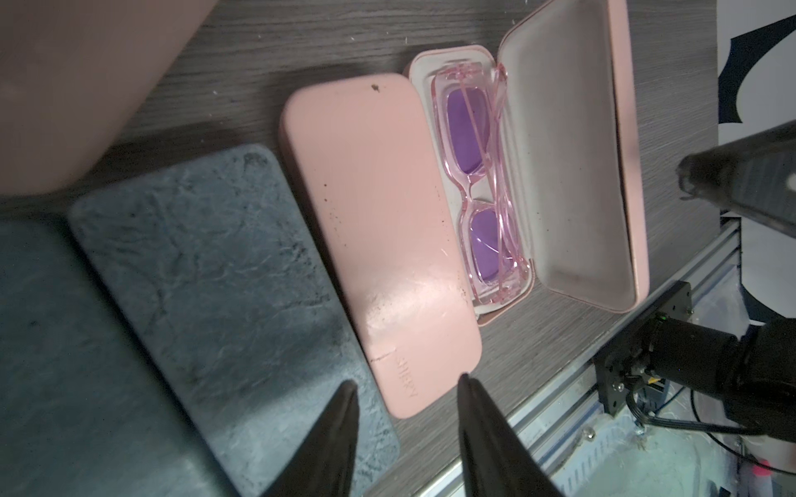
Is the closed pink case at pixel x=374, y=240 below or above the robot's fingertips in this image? above
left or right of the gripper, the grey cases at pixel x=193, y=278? left
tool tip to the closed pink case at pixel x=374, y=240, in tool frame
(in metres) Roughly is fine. left by 0.01m; up by 0.03m; forward by 0.05m
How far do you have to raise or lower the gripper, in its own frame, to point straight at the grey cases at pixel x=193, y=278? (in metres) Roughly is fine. up by 0.03m
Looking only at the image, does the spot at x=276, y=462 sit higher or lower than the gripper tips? lower
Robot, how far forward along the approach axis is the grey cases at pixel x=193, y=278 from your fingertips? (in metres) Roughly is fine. 0.02m
